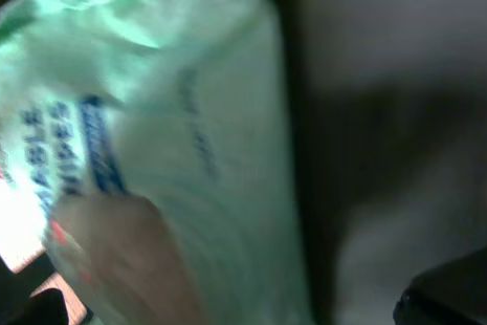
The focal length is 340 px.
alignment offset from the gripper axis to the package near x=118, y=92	Left 1.8 cm and up 6.1 cm
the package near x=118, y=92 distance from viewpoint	5.8 cm
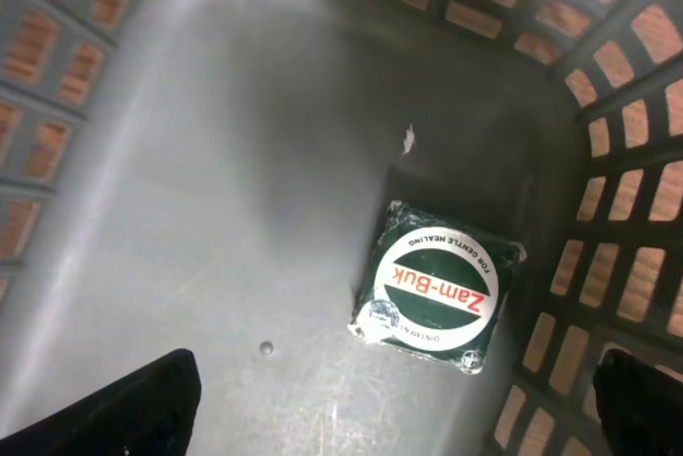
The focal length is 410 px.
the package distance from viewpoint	18.1 cm
